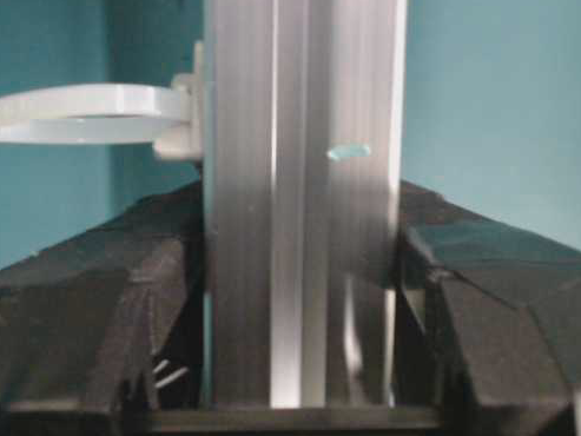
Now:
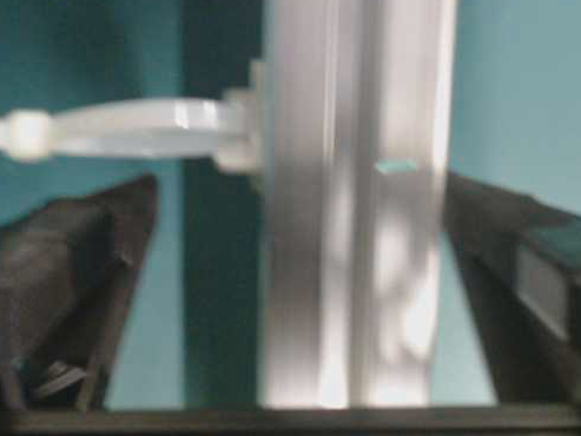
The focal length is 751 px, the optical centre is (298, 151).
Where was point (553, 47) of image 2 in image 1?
[491, 29]
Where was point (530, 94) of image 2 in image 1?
[471, 70]
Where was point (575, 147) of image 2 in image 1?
[511, 117]
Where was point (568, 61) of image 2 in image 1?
[505, 41]
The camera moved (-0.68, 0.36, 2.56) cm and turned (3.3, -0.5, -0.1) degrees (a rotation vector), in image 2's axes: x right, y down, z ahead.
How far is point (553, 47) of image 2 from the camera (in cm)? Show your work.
Same point in image 1: (491, 29)
Lens distortion: small
With the camera's turn undone = (491, 29) rotated by (-3.3, 0.5, 0.1) degrees = (497, 73)
Shift in x = 497 - 553 = -56 px
Pixels from centre = 497 - 298 = 199 px
Depth = (focal length × move right - pixels from centre × move ahead) / shift = (751 × (-0.68) - 199 × 2.56) / (-56) = (-510.68 - 509.44) / (-56) = -1020.12 / (-56) = 18.2 cm
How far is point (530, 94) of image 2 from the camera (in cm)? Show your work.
Same point in image 1: (471, 70)
Lens distortion: small
With the camera's turn undone = (471, 70) rotated by (-3.3, 0.5, 0.1) degrees = (477, 114)
Shift in x = 477 - 530 = -53 px
Pixels from centre = 477 - 298 = 179 px
Depth = (focal length × move right - pixels from centre × move ahead) / shift = (751 × (-0.68) - 179 × 2.56) / (-53) = (-510.68 - 458.24) / (-53) = -968.92 / (-53) = 18.3 cm
